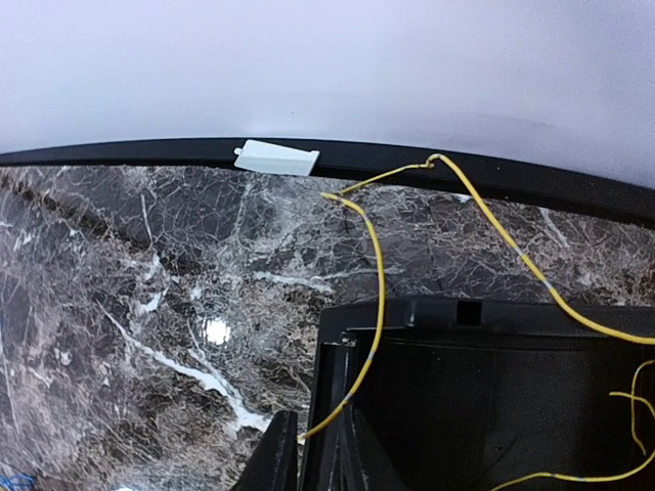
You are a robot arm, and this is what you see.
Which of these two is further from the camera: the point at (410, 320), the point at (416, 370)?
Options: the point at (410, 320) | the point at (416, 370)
the point at (416, 370)

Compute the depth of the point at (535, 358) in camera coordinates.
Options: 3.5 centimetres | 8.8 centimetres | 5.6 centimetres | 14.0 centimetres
14.0 centimetres

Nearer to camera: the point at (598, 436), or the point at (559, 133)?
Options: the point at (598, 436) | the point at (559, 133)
the point at (598, 436)

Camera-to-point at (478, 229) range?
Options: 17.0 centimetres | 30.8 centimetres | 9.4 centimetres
17.0 centimetres

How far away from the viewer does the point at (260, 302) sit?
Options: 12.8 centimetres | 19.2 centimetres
19.2 centimetres

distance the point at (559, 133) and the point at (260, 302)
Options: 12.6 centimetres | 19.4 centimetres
19.4 centimetres

